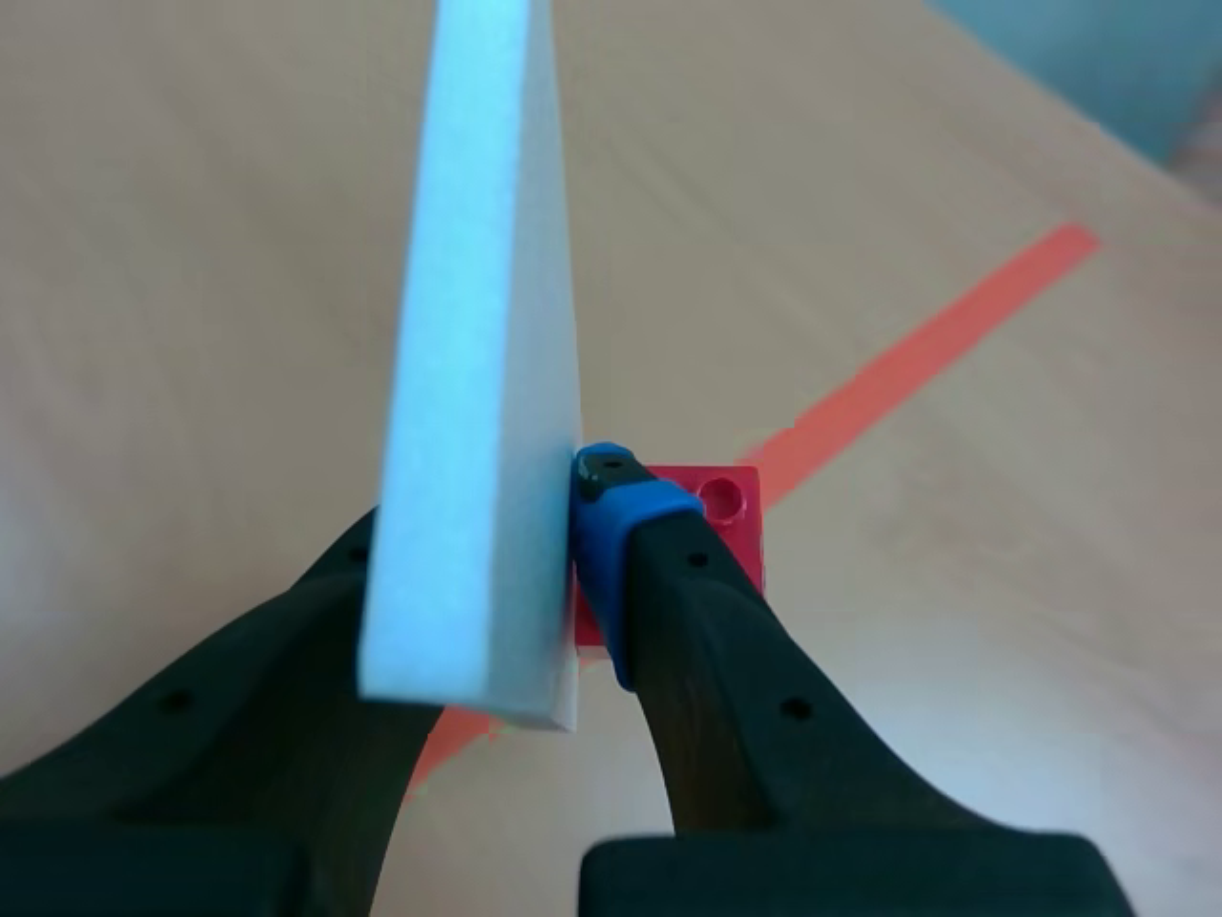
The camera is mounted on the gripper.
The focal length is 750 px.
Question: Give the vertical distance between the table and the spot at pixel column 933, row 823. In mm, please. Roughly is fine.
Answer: 168 millimetres

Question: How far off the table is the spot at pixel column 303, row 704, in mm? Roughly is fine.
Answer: 143 millimetres

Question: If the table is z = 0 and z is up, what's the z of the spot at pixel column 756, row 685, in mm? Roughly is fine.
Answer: 156 millimetres

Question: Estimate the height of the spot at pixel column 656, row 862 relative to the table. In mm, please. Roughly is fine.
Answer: 174 millimetres

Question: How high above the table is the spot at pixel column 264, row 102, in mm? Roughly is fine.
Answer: 0 millimetres

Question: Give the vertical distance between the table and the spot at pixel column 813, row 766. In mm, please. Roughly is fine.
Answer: 163 millimetres

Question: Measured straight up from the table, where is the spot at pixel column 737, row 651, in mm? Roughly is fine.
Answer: 152 millimetres

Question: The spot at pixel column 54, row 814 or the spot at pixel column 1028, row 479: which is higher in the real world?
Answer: the spot at pixel column 54, row 814

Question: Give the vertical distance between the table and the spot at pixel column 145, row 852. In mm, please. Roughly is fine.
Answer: 169 millimetres

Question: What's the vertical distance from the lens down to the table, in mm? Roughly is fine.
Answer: 223 millimetres

